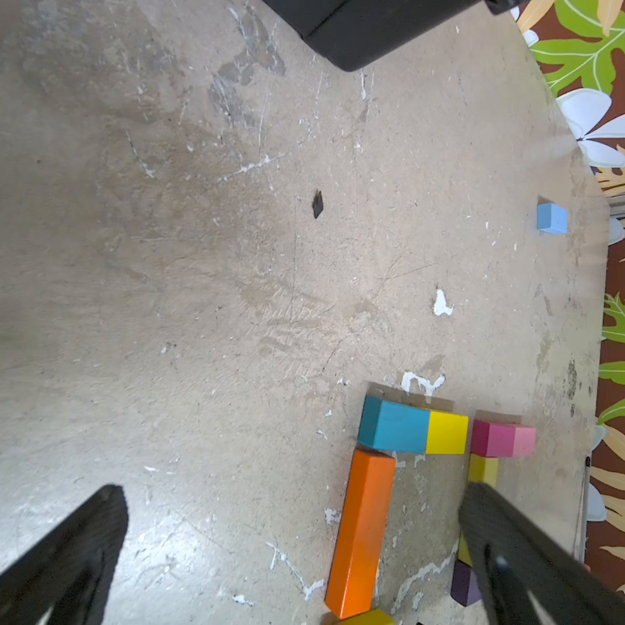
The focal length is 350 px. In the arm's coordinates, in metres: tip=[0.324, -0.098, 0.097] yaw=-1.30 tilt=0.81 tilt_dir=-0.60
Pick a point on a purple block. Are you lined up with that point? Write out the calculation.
Purple block: pixel (464, 586)
Where the gripper would land if it went straight down: (183, 427)
Error right in the image: about 0.248 m
Error up in the image: about -0.178 m
Image right, in the arm's axes = (cos(yaw), sin(yaw)) = (cos(-1.30), sin(-1.30)) = (0.267, -0.964)
Image up, in the arm's axes = (-sin(yaw), cos(yaw)) = (0.964, 0.267)
Move = error right * image right + error up * image up = 0.248 * (0.267, -0.964) + (-0.178) * (0.964, 0.267) = (-0.105, -0.287) m
New position = tip + move = (0.324, -0.098) + (-0.105, -0.287) = (0.219, -0.385) m
Length of the move = sqrt((-0.105)^2 + (-0.287)^2) = 0.306 m
Lined up (within 0.02 m)? 0.306 >= 0.02, so no
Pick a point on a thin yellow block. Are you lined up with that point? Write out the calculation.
Thin yellow block: pixel (482, 471)
Where the gripper would land if it went straight down: (183, 427)
Error right in the image: about 0.274 m
Error up in the image: about -0.089 m
Image right, in the arm's axes = (cos(yaw), sin(yaw)) = (cos(-1.30), sin(-1.30)) = (0.267, -0.964)
Image up, in the arm's axes = (-sin(yaw), cos(yaw)) = (0.964, 0.267)
Move = error right * image right + error up * image up = 0.274 * (0.267, -0.964) + (-0.089) * (0.964, 0.267) = (-0.013, -0.288) m
New position = tip + move = (0.324, -0.098) + (-0.013, -0.288) = (0.311, -0.386) m
Length of the move = sqrt((-0.013)^2 + (-0.288)^2) = 0.288 m
Lined up (within 0.02 m)? 0.288 >= 0.02, so no
